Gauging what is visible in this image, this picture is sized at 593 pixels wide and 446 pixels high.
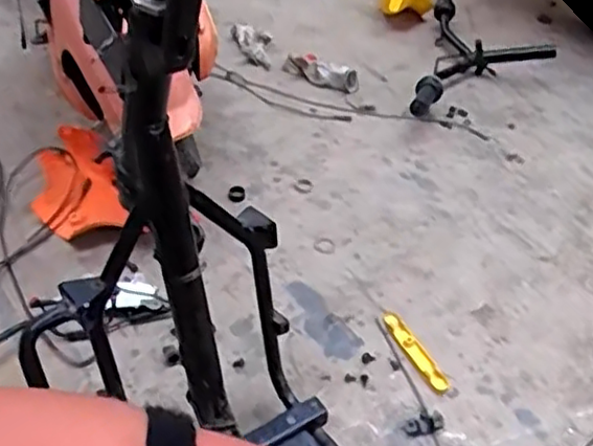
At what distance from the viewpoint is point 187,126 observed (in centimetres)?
104.0

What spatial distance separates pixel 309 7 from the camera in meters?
1.887

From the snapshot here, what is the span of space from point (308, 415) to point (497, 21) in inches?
51.59

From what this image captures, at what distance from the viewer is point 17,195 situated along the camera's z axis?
4.129 ft

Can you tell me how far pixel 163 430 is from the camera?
28.5 centimetres

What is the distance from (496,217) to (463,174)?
128 mm

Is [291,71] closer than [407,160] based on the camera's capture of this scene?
No

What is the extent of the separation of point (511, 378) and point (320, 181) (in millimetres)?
501

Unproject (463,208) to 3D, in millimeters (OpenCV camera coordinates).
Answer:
(301, -25, 1278)

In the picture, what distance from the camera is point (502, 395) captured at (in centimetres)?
96.5

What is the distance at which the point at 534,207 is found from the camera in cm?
127.2

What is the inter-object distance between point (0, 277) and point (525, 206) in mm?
887

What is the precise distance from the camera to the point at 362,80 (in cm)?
157.4

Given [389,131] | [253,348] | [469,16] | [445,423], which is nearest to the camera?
[445,423]

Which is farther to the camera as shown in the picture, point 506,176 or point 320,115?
point 320,115

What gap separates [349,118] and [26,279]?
0.709 meters

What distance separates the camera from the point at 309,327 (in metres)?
1.059

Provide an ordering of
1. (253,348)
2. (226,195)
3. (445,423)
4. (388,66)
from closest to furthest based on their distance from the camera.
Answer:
(445,423), (253,348), (226,195), (388,66)

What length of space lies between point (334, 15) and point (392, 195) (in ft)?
2.363

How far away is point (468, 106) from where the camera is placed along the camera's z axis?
1529mm

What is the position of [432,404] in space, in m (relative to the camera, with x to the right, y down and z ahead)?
(0.181, 0.241, 0.944)

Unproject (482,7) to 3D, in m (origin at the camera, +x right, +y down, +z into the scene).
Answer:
(0.486, -0.560, 1.860)

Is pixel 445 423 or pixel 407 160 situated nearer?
pixel 445 423
